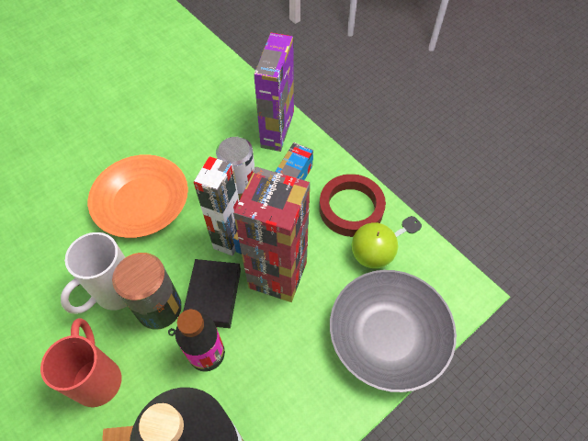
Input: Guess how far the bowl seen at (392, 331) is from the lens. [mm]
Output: 731 millimeters
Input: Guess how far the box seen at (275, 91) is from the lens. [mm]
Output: 775 millimeters
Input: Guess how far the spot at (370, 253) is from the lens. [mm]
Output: 739 millimeters
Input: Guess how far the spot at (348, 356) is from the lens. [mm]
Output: 696 millimeters
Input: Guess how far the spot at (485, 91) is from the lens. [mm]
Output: 2210 millimeters
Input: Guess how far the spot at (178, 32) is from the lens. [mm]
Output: 1058 millimeters
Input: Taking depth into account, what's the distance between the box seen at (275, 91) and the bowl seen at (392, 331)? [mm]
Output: 395 millimeters
